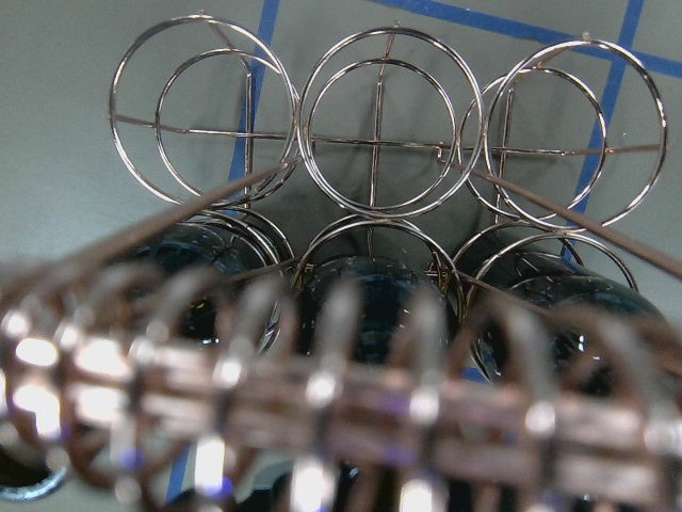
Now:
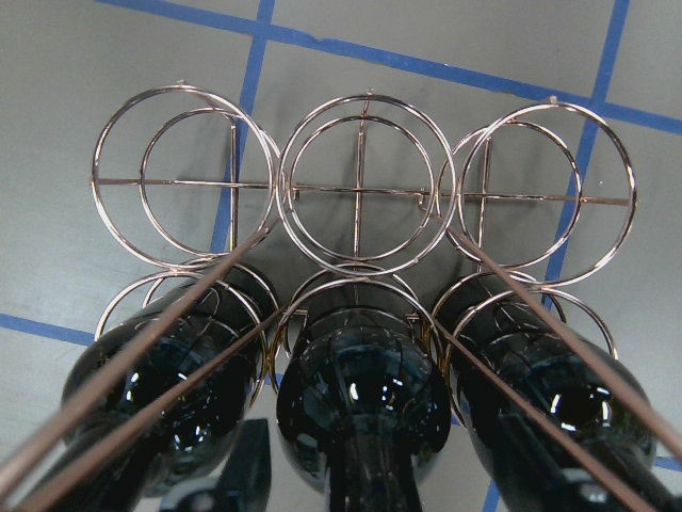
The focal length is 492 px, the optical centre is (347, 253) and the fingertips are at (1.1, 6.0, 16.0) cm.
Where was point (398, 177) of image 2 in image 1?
[416, 129]
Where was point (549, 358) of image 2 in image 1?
[574, 296]
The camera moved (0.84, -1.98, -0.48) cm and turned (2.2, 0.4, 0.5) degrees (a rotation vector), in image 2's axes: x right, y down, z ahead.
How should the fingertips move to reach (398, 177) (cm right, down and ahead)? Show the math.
Match in image 1: (416, 129)
Lens distortion: small
Corrected for the turn = (416, 129) rotated by (-2.2, -0.4, -0.5) degrees = (411, 148)
Shift in y = 148 - 177 = -29 px
Pixels from centre = 148 - 253 = -105 px
Depth = (focal length × move down - pixels from centre × move ahead) / shift = (492 × (-1.98) - (-105) × (-0.48)) / (-29) = (-974.16 - 50.4) / (-29) = -1024.56 / (-29) = 35.3 cm
Right of the camera = (x - centre x) × depth / focal length = (398 - 347) × 35.3 / 492 = 3.7 cm
Down from the camera = (y - centre y) × depth / focal length = (177 - 253) × 35.3 / 492 = -5.5 cm
Offset = (right, down, depth) - fingertips = (3.7, -5.5, 35.3) - (1.1, 6.0, 16.0) = (2.6, -11.5, 19.3) cm
Between the fingers? no
